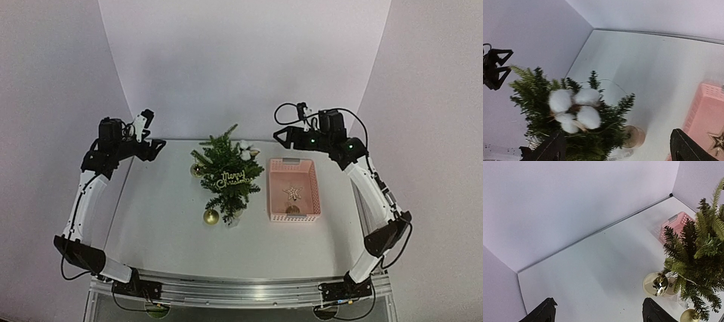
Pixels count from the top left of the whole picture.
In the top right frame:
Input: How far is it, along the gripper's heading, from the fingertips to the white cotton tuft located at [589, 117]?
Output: About 7.0 centimeters
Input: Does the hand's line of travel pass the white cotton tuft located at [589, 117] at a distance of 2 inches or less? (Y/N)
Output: N
